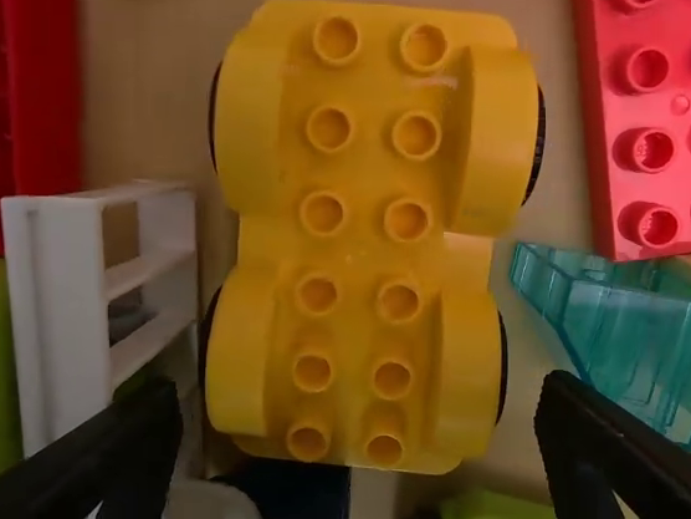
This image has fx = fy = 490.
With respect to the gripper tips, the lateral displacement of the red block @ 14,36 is 6.8 centimeters left.
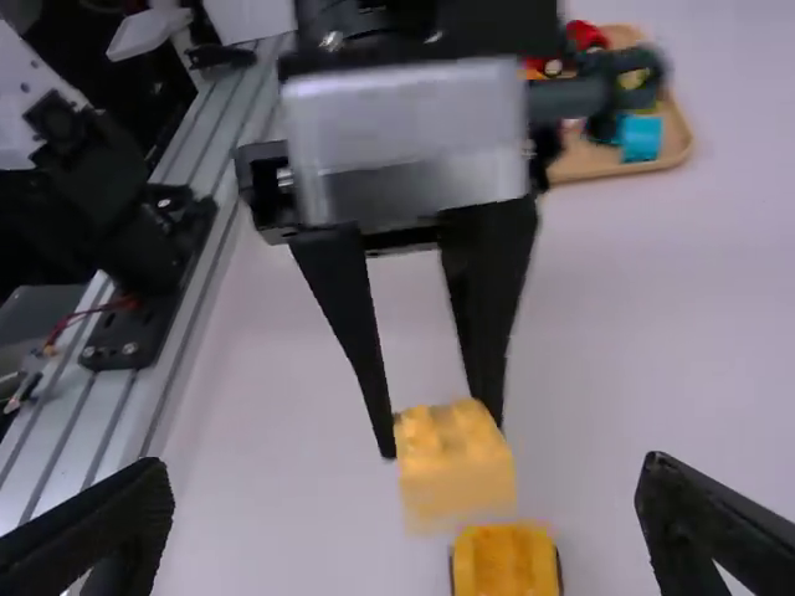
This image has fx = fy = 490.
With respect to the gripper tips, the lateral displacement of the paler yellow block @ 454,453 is 1.5 centimeters right.
